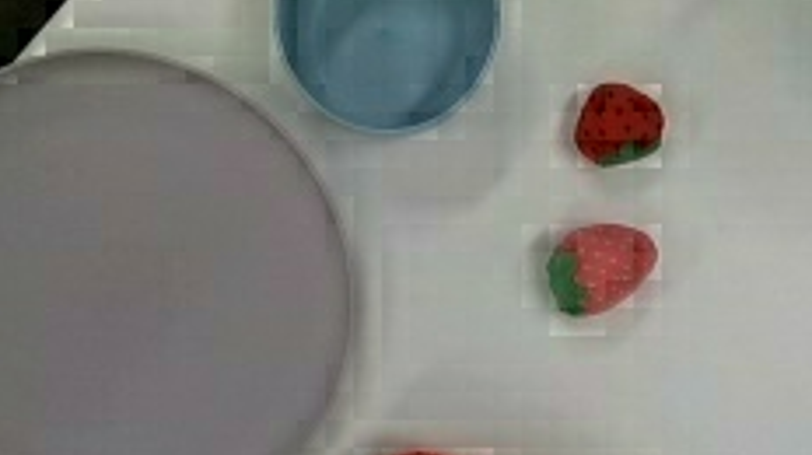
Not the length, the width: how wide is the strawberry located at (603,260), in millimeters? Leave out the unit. 56
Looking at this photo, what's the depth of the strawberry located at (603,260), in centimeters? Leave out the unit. 56.5
